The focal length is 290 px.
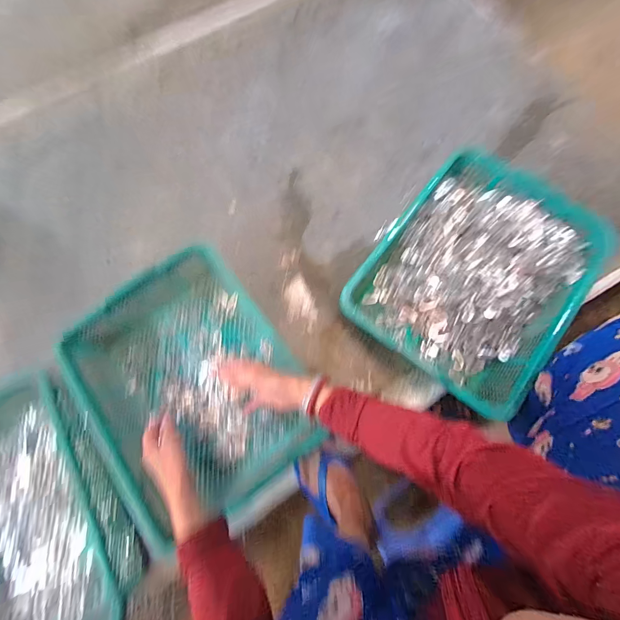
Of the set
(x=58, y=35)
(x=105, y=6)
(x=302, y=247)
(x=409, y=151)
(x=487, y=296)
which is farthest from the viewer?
(x=105, y=6)

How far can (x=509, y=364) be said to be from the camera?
2.043 ft

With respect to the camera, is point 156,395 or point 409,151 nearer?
point 156,395

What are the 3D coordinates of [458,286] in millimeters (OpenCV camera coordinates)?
(318, -50, 625)

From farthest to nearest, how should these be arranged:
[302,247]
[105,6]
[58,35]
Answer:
[105,6]
[58,35]
[302,247]

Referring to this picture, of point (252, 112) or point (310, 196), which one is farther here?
point (252, 112)

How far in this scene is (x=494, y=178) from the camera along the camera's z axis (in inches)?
25.73

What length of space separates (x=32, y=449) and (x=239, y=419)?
430mm

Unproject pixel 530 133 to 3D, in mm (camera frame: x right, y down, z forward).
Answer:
(581, -466, 767)

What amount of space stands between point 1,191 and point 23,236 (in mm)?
147

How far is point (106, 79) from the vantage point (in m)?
0.947

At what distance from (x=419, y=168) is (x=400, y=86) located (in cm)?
29.5

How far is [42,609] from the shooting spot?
53.1 centimetres

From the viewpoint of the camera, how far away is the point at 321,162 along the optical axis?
816 mm

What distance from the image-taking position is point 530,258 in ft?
1.960

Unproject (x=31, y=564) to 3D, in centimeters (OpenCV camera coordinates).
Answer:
(-50.7, 46.4, 53.5)

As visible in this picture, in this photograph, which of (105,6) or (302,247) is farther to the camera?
(105,6)

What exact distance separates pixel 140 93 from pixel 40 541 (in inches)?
46.40

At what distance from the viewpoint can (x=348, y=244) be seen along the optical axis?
0.759m

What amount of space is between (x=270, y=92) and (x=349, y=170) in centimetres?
38.6

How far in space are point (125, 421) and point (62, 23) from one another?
1579 millimetres

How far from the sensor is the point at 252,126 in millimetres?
894

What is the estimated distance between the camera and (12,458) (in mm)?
594
